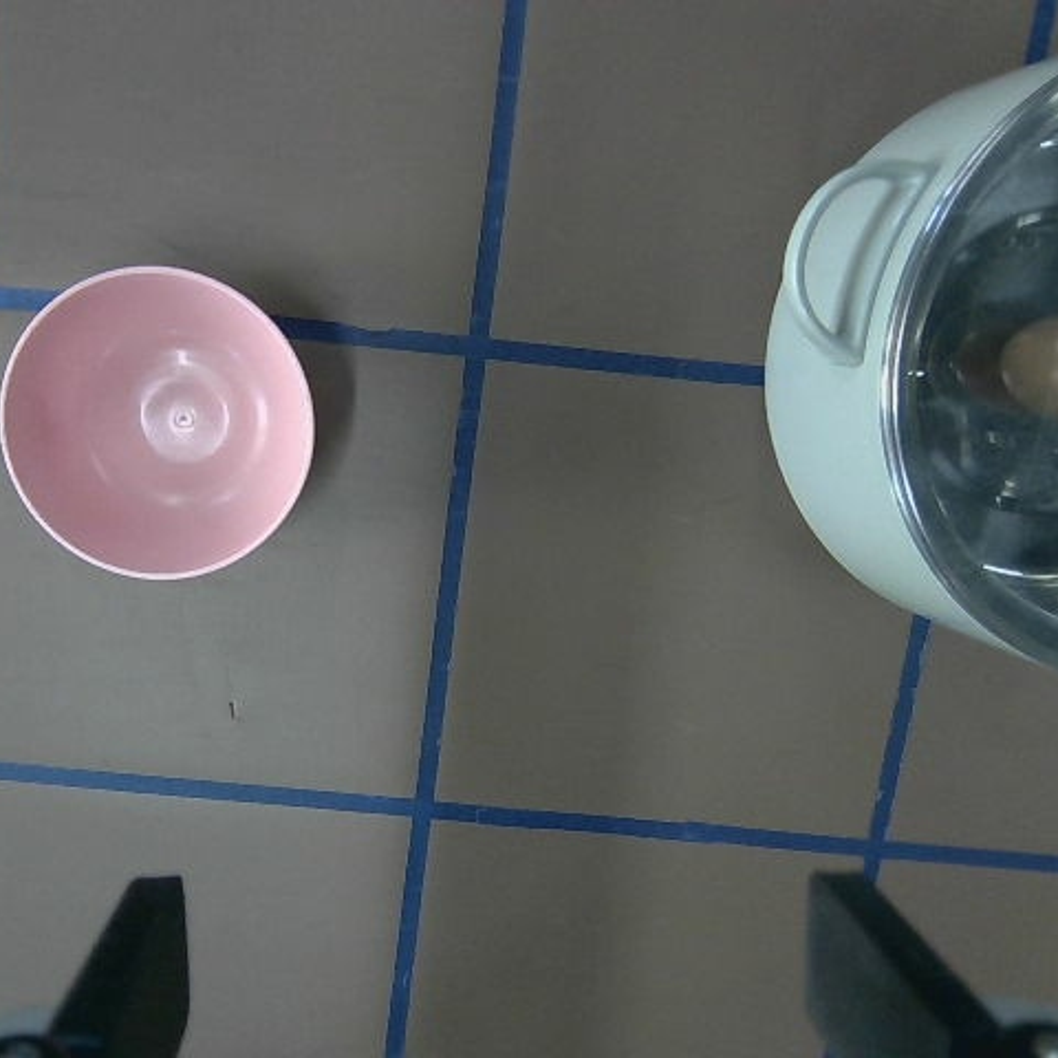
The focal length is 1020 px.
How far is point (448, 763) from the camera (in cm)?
52.5
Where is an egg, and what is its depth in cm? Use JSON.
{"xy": [1054, 364], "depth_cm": 42.6}
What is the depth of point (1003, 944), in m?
0.546
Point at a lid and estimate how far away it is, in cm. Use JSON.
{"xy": [1001, 325], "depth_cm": 43.9}
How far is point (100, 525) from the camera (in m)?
0.457
